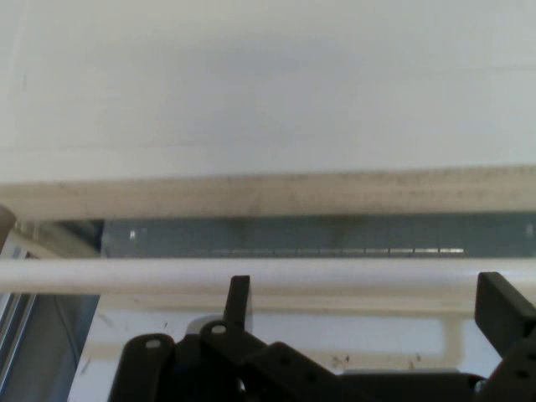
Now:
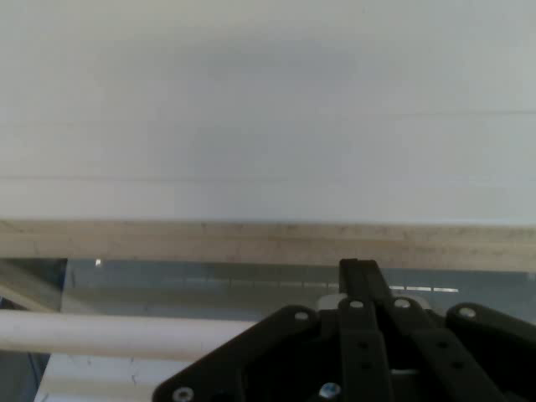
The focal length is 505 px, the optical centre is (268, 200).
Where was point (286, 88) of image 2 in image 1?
[294, 60]
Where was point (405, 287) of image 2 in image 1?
[414, 249]
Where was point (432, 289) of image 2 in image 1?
[439, 250]
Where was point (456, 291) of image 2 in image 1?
[462, 251]
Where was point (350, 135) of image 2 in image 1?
[350, 97]
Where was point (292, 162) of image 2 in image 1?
[301, 123]
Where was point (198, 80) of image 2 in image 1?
[217, 58]
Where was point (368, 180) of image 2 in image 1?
[365, 135]
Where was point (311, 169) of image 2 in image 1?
[317, 128]
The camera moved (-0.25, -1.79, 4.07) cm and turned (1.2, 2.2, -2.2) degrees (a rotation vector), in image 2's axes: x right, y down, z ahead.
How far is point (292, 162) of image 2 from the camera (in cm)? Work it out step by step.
Same point in image 1: (301, 123)
Lens distortion: small
With the camera's turn undone = (301, 123) rotated by (-1.2, -2.2, 2.2) degrees = (284, 135)
Parallax in y = 135 - 162 = -27 px
Pixels from centre = 135 - 200 = -65 px
Depth = (focal length * move down - pixels from centre * move ahead) / parallax = (505 * (-1.79) - (-65) * 4.07) / (-27) = (-903.95 - (-264.55)) / (-27) = -639.4 / (-27) = 23.7 cm
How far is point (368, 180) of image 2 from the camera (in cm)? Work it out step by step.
Same point in image 1: (365, 135)
Lens distortion: small
With the camera's turn undone = (365, 135) rotated by (-1.2, -2.2, 2.2) degrees = (347, 149)
Parallax in y = 149 - 180 = -31 px
Pixels from centre = 149 - 200 = -51 px
Depth = (focal length * move down - pixels from centre * move ahead) / parallax = (505 * (-1.79) - (-51) * 4.07) / (-31) = (-903.95 - (-207.57)) / (-31) = -696.38 / (-31) = 22.5 cm
